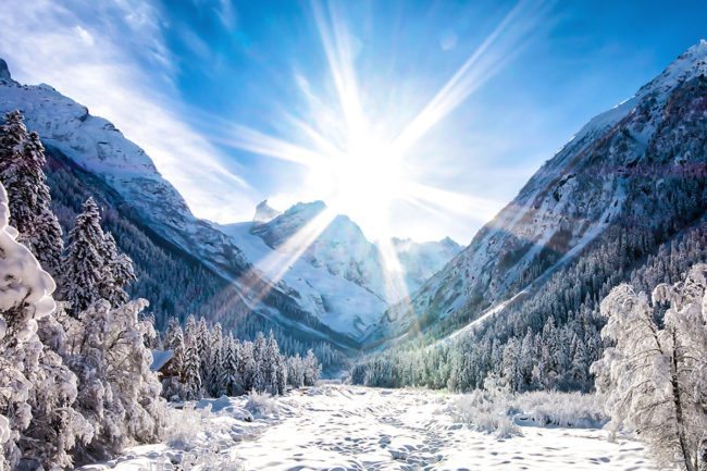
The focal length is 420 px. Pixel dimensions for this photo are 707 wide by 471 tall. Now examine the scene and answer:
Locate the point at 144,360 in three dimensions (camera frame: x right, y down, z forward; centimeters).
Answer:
(-799, 477, 1609)

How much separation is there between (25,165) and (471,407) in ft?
91.6

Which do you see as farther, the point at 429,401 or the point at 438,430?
the point at 429,401

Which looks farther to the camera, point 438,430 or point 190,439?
point 438,430

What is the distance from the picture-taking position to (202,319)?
52531 mm

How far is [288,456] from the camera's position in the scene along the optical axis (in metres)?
13.9

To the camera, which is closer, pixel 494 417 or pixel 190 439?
pixel 190 439

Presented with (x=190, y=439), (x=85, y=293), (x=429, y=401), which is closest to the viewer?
(x=190, y=439)

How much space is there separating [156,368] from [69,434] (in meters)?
25.2

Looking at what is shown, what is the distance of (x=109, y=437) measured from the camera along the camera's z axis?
13.6 meters

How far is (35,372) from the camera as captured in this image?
9617mm

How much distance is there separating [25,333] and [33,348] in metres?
5.17

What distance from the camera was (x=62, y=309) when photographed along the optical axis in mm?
14773

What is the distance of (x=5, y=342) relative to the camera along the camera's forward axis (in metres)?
5.55

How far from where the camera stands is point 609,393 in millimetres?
11477

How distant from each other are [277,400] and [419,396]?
3422 cm

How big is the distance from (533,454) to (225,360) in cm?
4455

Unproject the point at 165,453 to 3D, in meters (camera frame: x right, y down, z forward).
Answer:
(-6.00, 6.95, 13.48)

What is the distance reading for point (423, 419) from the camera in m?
28.0

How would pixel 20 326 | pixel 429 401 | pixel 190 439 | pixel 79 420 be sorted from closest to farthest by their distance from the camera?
1. pixel 20 326
2. pixel 79 420
3. pixel 190 439
4. pixel 429 401

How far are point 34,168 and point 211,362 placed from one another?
38817mm

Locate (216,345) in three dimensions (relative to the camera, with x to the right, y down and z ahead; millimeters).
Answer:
(-17308, 13929, 53469)

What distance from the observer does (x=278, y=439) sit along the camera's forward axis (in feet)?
58.0
